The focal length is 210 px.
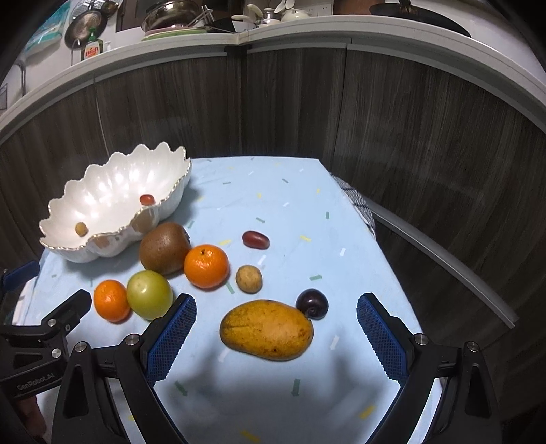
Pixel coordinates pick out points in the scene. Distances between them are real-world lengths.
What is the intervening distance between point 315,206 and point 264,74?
1.435 feet

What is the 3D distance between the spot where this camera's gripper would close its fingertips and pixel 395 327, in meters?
0.075

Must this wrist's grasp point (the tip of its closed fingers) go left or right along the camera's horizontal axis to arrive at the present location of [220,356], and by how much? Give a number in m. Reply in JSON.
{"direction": "left", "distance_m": 0.049}

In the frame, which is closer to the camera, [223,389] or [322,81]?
[223,389]

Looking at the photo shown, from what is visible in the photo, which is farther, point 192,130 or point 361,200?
point 192,130

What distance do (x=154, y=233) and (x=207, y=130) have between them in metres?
0.523

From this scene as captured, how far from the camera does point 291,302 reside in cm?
19.8

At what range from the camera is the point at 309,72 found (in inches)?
14.37

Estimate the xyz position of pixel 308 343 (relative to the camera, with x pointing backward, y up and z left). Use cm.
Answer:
(-14.6, -8.2, -2.5)

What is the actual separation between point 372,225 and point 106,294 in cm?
35.0

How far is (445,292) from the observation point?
33.9 centimetres

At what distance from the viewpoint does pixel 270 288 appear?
210 mm

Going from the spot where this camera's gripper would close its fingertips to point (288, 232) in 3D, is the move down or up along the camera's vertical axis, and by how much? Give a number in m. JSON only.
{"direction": "up", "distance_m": 0.041}

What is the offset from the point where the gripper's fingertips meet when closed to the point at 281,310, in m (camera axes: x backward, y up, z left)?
(-0.028, -0.021, -0.003)

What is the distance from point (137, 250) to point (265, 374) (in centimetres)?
22.2

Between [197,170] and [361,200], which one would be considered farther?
[197,170]

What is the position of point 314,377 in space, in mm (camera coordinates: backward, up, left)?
(-143, -117, -32)

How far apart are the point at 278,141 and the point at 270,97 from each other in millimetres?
134

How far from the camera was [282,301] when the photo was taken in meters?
0.198

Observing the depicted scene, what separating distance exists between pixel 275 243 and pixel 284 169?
198 millimetres

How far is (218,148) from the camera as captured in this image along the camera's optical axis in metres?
0.656

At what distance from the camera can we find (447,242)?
30.8 centimetres

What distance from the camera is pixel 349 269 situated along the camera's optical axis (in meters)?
0.226

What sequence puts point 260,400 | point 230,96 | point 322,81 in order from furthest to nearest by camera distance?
point 230,96 > point 322,81 > point 260,400

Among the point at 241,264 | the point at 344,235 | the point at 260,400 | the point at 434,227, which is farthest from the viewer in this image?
the point at 434,227

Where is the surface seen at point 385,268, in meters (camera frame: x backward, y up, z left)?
(-0.220, -0.039, -0.128)

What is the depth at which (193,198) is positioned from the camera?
0.324 meters
